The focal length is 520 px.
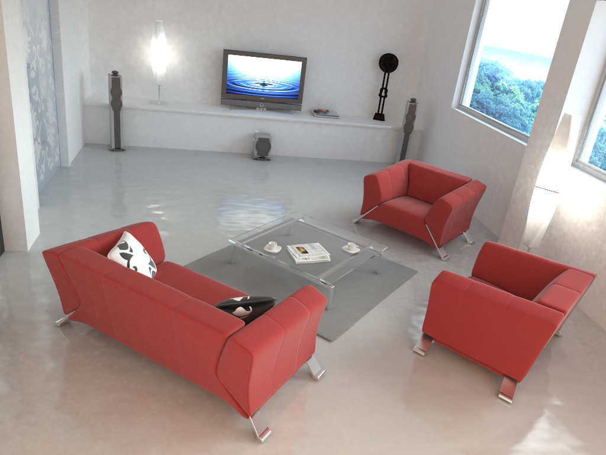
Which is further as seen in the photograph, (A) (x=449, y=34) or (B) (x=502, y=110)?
(A) (x=449, y=34)

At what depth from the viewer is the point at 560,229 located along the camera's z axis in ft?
18.1

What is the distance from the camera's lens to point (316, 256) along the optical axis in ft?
15.9

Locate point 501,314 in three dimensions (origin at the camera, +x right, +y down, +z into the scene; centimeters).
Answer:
(141, 62, 373)

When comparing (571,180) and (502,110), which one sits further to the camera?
(502,110)

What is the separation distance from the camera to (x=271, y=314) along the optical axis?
320 cm

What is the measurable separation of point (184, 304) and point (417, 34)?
742 centimetres

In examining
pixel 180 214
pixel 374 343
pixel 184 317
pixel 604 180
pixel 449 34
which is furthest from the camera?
pixel 449 34

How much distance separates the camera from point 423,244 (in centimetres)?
618

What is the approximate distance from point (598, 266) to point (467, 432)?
249 centimetres

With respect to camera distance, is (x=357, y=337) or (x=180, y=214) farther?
(x=180, y=214)

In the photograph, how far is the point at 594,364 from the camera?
4.36 m

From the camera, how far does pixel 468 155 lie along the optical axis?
7.45 m

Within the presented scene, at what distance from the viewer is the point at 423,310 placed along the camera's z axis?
4812mm

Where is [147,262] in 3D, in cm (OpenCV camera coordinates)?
(-117, 26, 393)

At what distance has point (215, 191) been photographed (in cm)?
697

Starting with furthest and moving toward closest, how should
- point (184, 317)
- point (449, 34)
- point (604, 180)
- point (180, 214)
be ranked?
point (449, 34) > point (180, 214) > point (604, 180) > point (184, 317)

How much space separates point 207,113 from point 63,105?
2.19 meters

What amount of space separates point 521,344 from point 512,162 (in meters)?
3.30

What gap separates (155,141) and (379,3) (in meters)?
4.31

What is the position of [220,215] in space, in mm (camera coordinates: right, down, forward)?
(-982, -137, 6242)

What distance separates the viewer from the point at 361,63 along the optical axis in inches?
355

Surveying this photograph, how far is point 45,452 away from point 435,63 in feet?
25.6
